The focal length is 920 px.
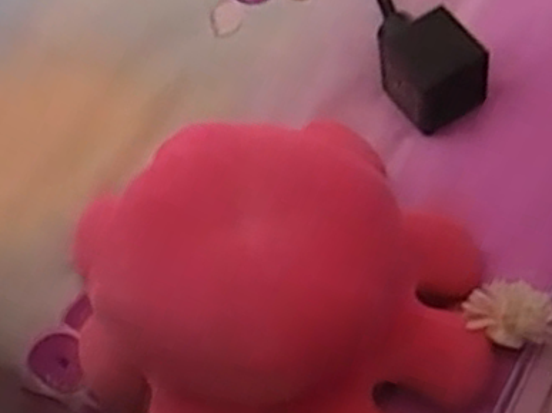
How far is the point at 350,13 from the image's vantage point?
1.832 feet

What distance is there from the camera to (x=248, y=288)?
1.194ft

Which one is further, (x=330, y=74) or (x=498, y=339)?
(x=330, y=74)

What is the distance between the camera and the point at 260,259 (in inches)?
14.37

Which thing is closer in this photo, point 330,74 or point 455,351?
point 455,351

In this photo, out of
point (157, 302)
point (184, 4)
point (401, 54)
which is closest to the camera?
point (157, 302)

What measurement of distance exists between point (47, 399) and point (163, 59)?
8.20 inches

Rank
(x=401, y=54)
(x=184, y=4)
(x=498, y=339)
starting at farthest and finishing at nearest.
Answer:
(x=184, y=4) > (x=401, y=54) > (x=498, y=339)

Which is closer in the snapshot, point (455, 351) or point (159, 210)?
point (159, 210)

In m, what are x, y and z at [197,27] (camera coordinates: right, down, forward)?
(-0.048, -0.110, 0.576)

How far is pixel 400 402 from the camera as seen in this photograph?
416 mm

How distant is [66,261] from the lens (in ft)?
1.62

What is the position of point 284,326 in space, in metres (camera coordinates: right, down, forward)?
(0.003, 0.048, 0.366)

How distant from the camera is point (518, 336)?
0.41m

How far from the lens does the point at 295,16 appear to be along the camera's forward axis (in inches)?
22.40

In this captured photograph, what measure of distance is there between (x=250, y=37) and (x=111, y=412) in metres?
0.24

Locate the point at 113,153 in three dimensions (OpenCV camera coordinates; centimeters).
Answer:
(-8.9, -2.9, 51.6)

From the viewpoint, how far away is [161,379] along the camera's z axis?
40.6cm

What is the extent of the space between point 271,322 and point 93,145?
0.20 m

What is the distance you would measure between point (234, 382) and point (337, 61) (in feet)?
0.78

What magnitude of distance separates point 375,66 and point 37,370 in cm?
25.5

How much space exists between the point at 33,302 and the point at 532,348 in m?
0.26

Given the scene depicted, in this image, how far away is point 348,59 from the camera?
21.55 inches
